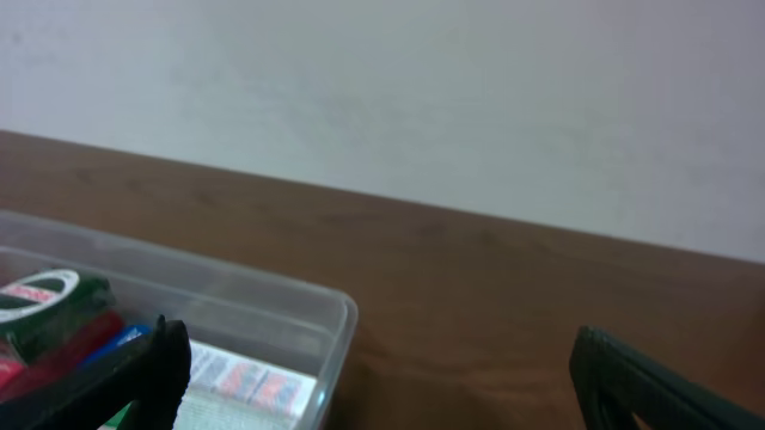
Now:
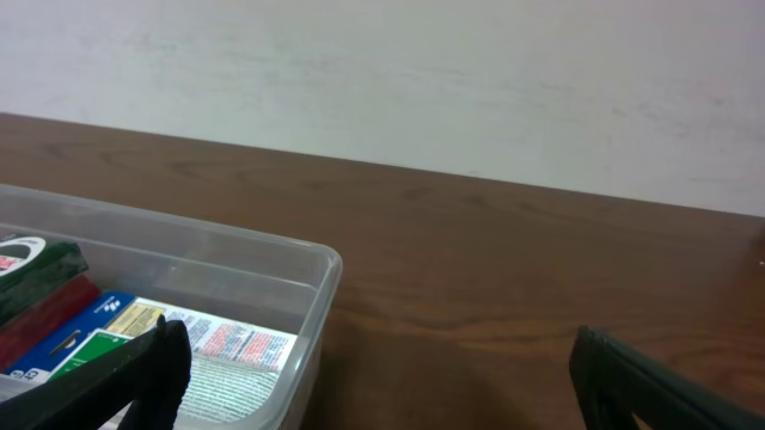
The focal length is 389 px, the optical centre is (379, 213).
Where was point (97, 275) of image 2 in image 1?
[123, 307]
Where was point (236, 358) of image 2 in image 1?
[251, 400]
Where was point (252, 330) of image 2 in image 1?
[267, 370]
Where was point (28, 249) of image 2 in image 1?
[63, 283]
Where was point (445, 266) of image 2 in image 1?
[456, 308]
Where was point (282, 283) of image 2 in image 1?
[298, 325]
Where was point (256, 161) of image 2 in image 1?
[274, 192]
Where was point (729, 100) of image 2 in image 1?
[743, 150]
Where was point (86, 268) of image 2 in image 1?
[114, 303]
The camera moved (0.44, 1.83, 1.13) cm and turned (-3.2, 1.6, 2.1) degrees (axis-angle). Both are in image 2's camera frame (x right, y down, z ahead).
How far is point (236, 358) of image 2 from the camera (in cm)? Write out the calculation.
Match in image 1: (251, 400)
Lens distortion: small
Corrected for the turn = (251, 400) rotated by (3.2, -1.6, -2.1) degrees = (249, 380)
Shift in y = 380 - 358 = 22 px
Pixels from centre = 380 - 213 = 167 px
Depth = (focal length · move down - pixels from centre · move ahead) / shift = (389 · 1.83 - 167 · 1.13) / 22 = (711.87 - 188.71) / 22 = 523.16 / 22 = 23.8 cm
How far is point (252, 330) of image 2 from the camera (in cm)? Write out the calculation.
Match in image 1: (267, 370)
Lens distortion: small
Corrected for the turn = (267, 370) rotated by (3.2, -1.6, -2.1) degrees = (263, 351)
Shift in y = 351 - 330 = 21 px
Pixels from centre = 351 - 213 = 138 px
Depth = (focal length · move down - pixels from centre · move ahead) / shift = (389 · 1.83 - 138 · 1.13) / 21 = (711.87 - 155.94) / 21 = 555.93 / 21 = 26.5 cm
